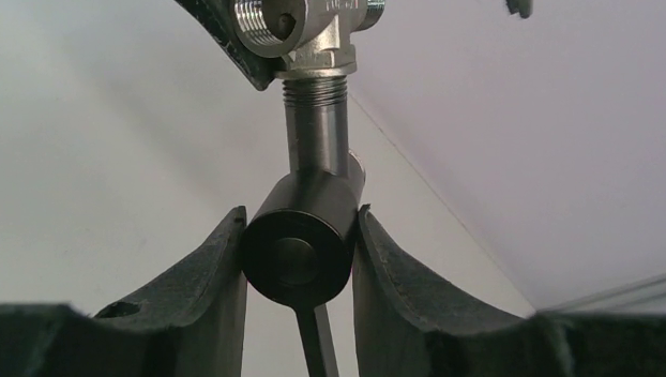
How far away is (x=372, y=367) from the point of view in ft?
0.336

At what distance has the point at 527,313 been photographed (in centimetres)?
82.2

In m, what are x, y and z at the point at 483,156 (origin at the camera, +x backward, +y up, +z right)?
(-0.741, 0.051, 0.236)

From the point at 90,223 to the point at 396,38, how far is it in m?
0.503

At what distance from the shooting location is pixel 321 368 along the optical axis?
0.145 meters

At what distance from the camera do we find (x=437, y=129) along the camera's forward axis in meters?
0.739

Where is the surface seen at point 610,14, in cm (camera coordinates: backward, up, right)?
(-59.1, 22.1, 35.2)

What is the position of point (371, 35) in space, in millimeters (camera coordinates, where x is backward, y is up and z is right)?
(-689, 230, 57)

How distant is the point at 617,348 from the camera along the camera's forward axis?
3.5cm

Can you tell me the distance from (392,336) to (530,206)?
2.458 ft

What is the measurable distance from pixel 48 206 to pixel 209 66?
256 mm

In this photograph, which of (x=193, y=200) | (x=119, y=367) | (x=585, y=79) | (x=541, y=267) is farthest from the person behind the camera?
(x=541, y=267)

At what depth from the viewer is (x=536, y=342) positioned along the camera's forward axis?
3.9 cm

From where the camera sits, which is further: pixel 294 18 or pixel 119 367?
pixel 294 18

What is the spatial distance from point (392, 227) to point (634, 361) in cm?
61.1

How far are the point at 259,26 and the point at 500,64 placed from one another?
23.88 inches

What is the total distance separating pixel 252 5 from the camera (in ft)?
0.413

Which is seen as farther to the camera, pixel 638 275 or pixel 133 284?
pixel 638 275

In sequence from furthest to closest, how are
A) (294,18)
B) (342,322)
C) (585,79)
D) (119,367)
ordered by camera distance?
(585,79) → (342,322) → (294,18) → (119,367)

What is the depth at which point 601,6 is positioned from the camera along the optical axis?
59.0 cm

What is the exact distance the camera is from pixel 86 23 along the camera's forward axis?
1.395ft

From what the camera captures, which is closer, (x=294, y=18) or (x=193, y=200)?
(x=294, y=18)

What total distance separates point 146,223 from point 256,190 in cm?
13.5
